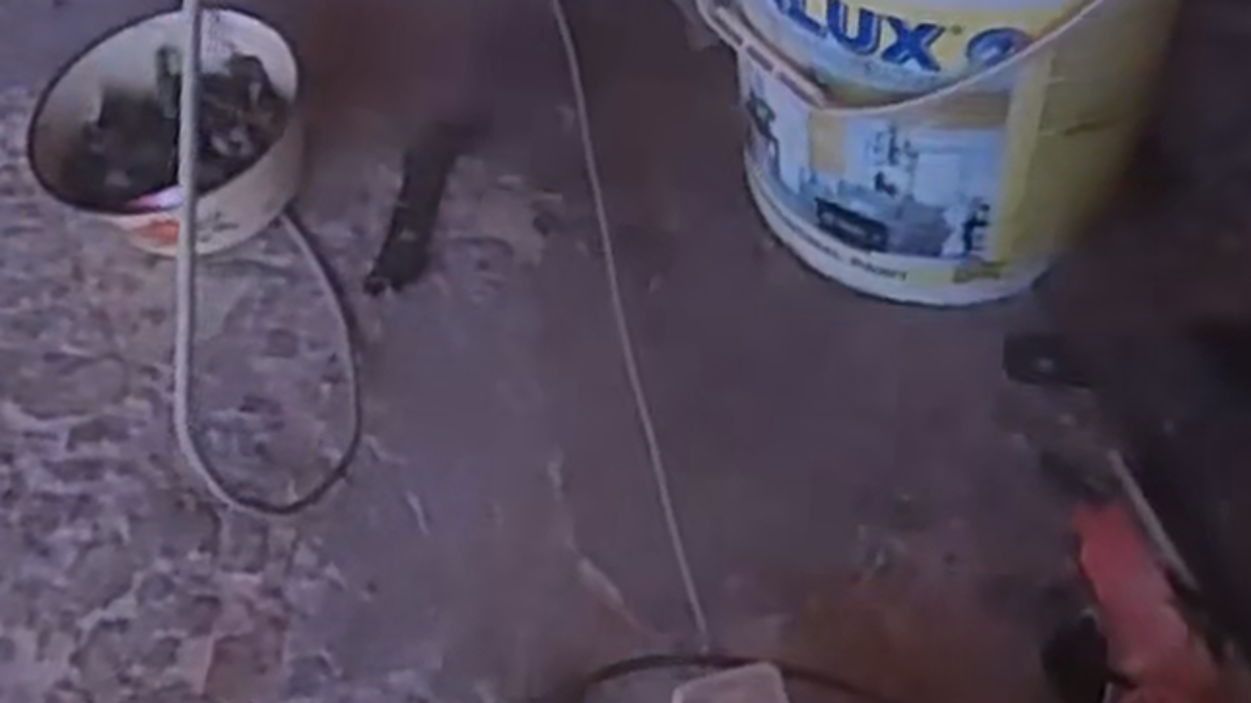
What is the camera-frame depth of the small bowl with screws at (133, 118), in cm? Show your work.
Opposite edges: (27, 132), (304, 132)
Physical size across the line of sight ≈ 19.5 cm
Apparent size = 304 - 27 = 277 px
Focal length ≈ 1530 px
Depth = focal length × physical size / apparent size = 1530 × 19.5 / 277 = 107.7 cm
